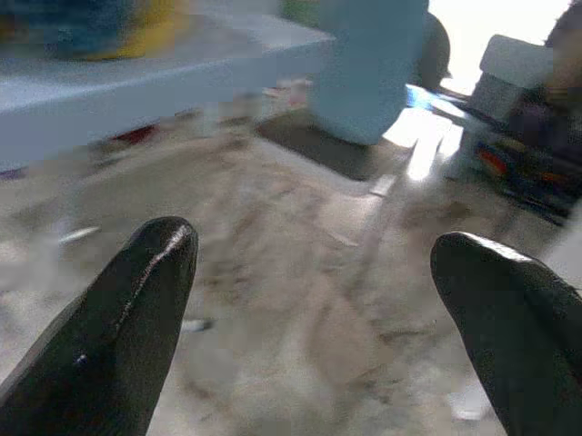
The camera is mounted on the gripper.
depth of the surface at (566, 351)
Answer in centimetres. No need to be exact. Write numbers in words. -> six centimetres
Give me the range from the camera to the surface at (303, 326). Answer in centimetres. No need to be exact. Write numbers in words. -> ninety-seven centimetres
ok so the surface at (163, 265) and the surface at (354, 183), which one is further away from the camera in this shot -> the surface at (354, 183)
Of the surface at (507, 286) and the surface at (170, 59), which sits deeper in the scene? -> the surface at (170, 59)
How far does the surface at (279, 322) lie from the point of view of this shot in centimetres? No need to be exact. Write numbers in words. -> ninety-six centimetres
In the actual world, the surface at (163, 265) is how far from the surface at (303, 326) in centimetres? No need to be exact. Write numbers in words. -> ninety-four centimetres
